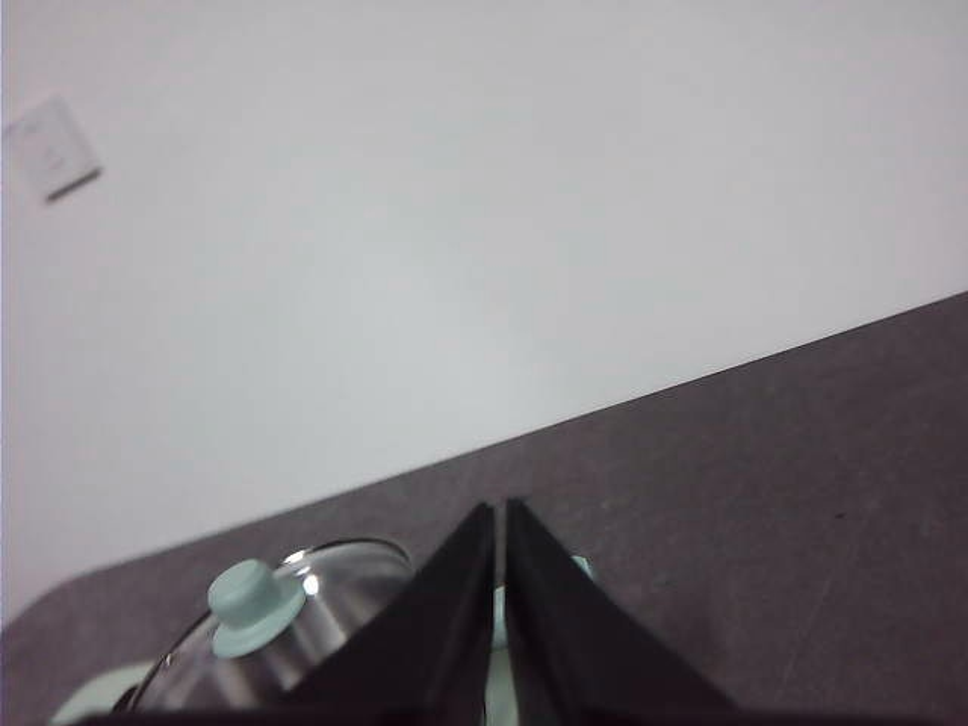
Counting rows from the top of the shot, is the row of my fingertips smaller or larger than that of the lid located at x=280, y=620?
The row number is smaller for the fingertips.
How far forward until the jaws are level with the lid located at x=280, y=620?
The fingertips would draw level with the lid located at x=280, y=620 after a forward move of 0.162 m.
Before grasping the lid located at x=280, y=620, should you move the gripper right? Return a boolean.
false
